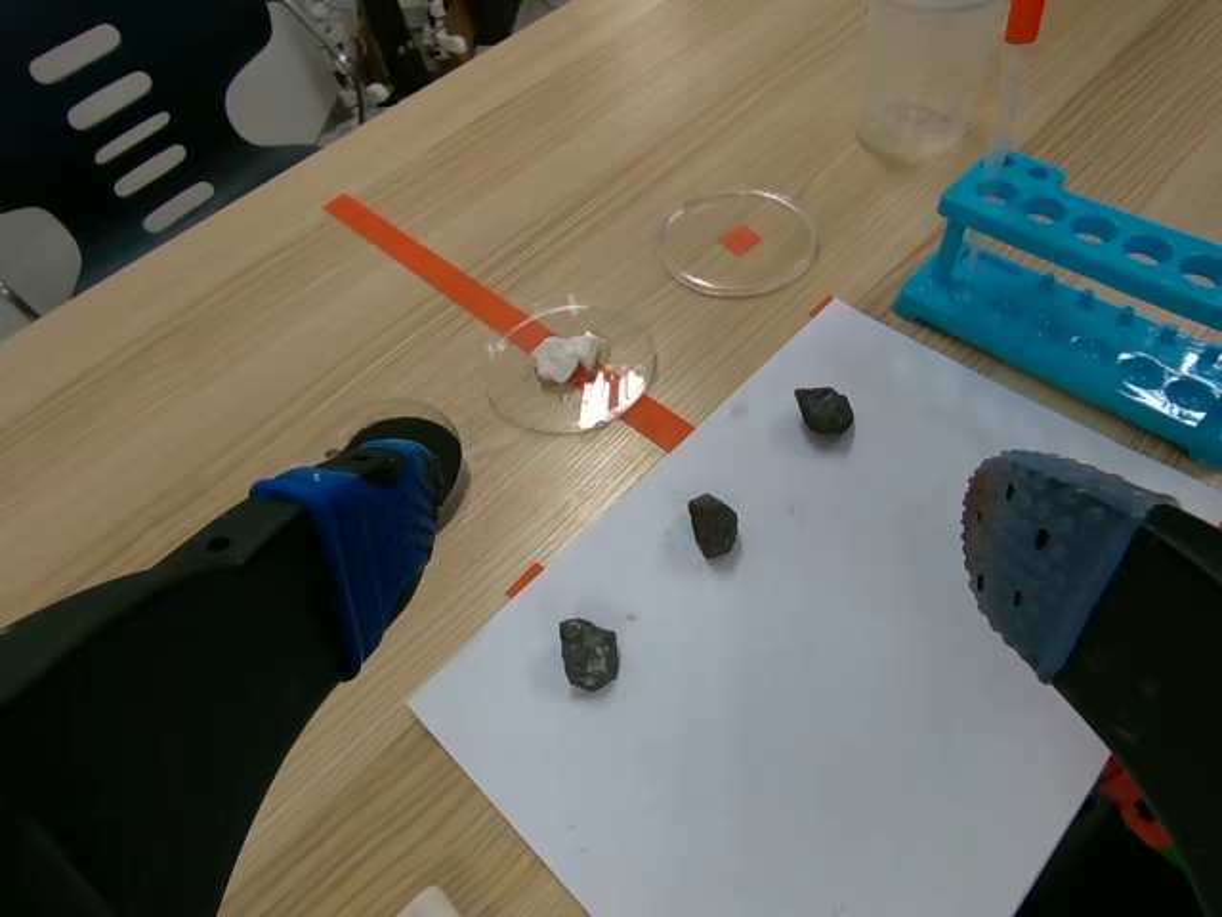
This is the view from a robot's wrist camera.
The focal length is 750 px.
(1) Which way, right or left, should you tell someone standing behind the camera and facing the same way to turn so the white paper @ (821, 740) is straight ahead?
Solution: Right.
(2) Imagine arms parked at each side of the frame. Which arm, right or left, would need to stretch more to reach the white paper @ (821, 740)?
Solution: Left.
